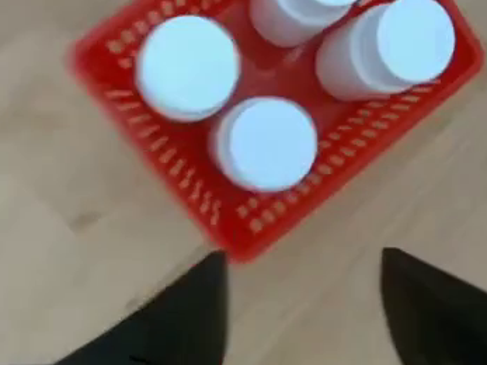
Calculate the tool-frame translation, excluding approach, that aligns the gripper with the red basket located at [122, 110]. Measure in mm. To line the gripper up with the red basket located at [122, 110] in its own frame, it should move 66 mm left and 21 mm up.
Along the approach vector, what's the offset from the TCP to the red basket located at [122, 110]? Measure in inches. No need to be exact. Along the gripper's pointing direction, the red basket located at [122, 110] lies ahead of the fingertips by 3 in.
